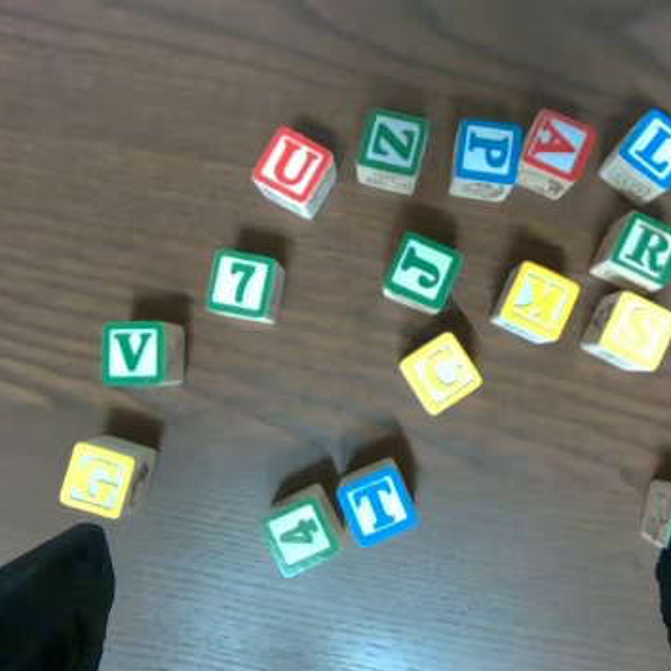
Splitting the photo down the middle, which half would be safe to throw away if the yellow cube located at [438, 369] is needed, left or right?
left
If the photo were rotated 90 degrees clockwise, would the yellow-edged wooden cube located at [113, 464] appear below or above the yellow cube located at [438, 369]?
above
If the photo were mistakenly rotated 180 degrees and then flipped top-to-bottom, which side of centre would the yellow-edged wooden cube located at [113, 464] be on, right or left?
right
